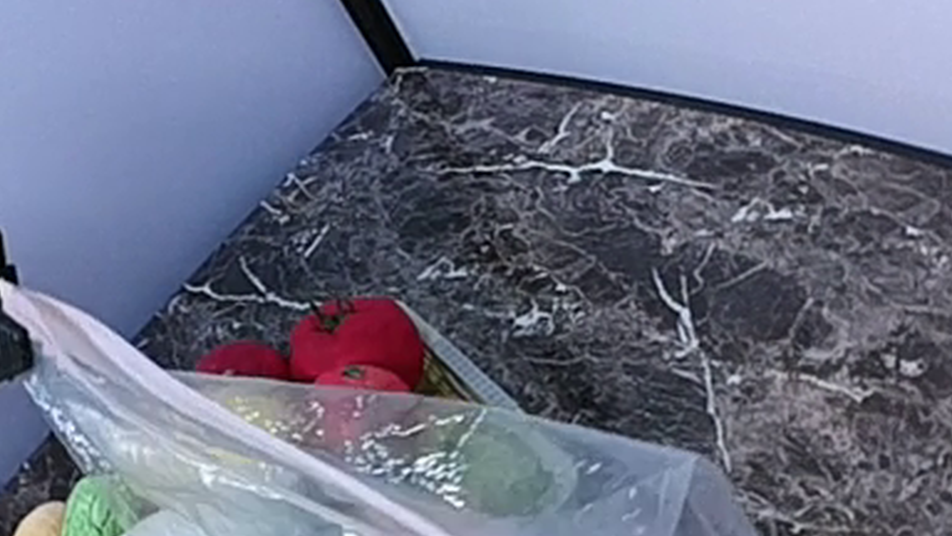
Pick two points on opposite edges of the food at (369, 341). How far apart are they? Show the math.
True span ≈ 7.7 cm
Edge pixels: (291, 336), (422, 345)
Span in pixels = sqrt((422 - 291)^2 + (345 - 336)^2) = 131 px
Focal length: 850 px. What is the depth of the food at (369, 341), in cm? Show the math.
Depth = focal length * true span / span in pixels = 850 * 7.7 / 131 = 50.0 cm
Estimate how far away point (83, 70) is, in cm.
74.2
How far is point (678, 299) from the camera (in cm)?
54.4
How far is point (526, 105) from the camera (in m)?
0.755
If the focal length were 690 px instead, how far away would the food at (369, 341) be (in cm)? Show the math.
Depth = focal length * true span / span in pixels = 690 * 7.7 / 131 = 40.6 cm
